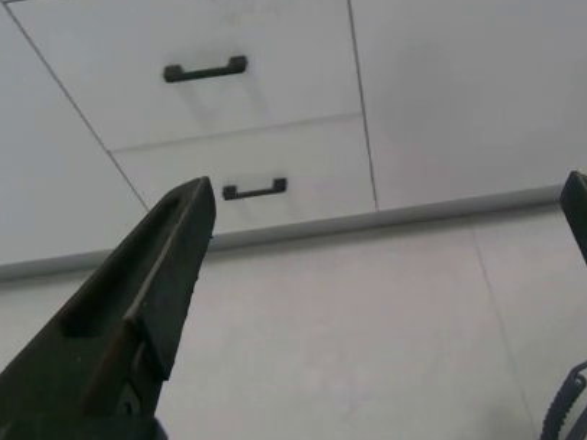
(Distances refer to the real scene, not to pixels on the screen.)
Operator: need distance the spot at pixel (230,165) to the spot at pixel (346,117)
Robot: 19.2 centimeters
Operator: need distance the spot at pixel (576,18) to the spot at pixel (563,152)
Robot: 23.9 centimeters
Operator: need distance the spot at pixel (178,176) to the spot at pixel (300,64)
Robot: 26.8 centimeters
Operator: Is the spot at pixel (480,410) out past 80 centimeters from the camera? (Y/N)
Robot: N
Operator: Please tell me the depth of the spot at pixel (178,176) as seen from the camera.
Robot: 74.3 centimeters
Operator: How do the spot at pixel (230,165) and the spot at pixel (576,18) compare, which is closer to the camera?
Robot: The spot at pixel (576,18)
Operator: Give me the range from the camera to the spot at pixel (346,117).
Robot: 65.7 centimeters
